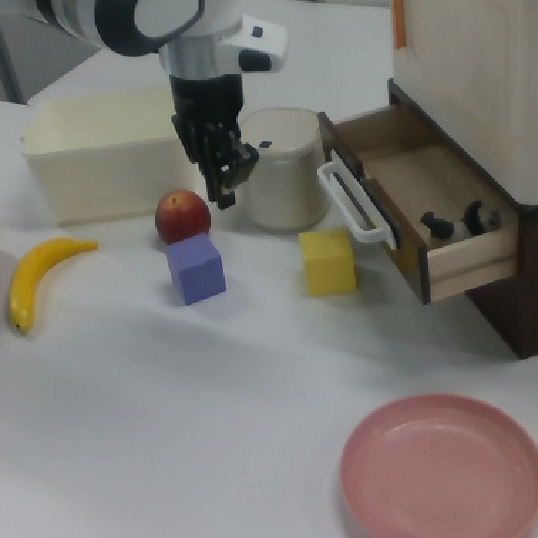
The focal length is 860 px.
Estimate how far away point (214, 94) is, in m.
0.861
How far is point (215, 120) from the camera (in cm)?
87.9
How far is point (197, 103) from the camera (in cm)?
86.6
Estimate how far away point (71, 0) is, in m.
0.735
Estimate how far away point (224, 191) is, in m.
0.954
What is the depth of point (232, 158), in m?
0.899
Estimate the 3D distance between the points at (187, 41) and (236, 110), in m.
0.101
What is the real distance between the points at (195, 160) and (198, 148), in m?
0.034
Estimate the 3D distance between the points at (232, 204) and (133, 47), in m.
0.271
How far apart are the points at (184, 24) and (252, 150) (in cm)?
17.5
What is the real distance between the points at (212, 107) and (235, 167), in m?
0.068
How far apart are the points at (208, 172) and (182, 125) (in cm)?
5.9
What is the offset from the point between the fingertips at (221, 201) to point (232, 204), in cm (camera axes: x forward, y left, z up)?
-1.7, -1.4, -0.3
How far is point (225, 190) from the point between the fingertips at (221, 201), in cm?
3.9
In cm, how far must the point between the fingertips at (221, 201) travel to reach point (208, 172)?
4.0
